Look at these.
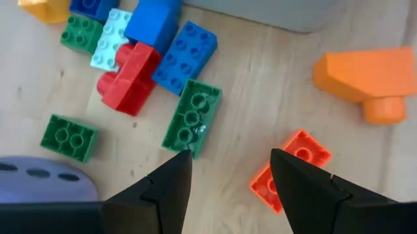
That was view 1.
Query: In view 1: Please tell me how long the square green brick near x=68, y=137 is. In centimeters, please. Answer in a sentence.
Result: The estimated length of the square green brick near x=68, y=137 is 4.7 cm.
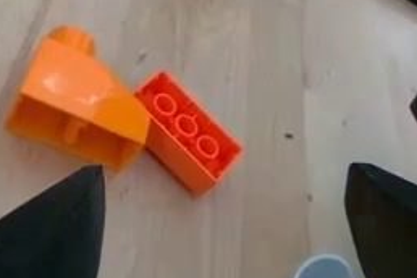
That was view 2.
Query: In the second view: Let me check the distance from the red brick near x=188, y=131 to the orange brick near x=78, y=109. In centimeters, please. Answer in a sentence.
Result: Going straight from the red brick near x=188, y=131 to the orange brick near x=78, y=109 covers 7.0 cm.
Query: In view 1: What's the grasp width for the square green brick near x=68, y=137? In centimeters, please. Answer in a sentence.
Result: The real width of the square green brick near x=68, y=137 is roughly 3.1 cm.
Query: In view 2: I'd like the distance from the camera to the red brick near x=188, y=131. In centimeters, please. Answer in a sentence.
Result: The distance between the camera and the red brick near x=188, y=131 comes out to 28.5 cm.
